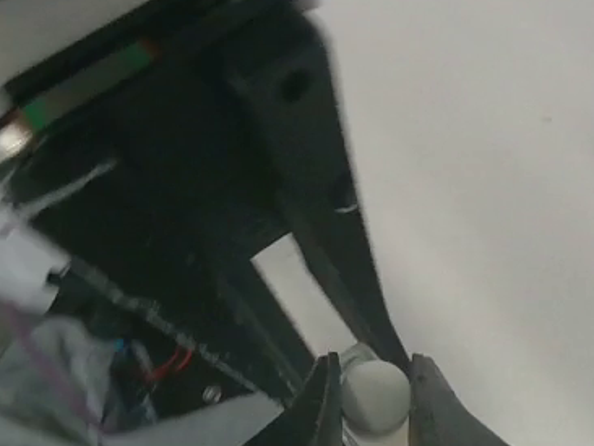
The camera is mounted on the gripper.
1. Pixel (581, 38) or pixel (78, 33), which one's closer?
pixel (78, 33)
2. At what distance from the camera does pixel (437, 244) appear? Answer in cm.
around 50.5 cm
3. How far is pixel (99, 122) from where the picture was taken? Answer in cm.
around 13.7 cm
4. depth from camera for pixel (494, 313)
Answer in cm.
around 46.0 cm
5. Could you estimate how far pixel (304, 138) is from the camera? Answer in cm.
around 15.0 cm
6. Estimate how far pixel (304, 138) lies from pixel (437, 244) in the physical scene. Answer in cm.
around 37.3 cm
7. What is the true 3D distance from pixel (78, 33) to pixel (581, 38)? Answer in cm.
around 51.3 cm
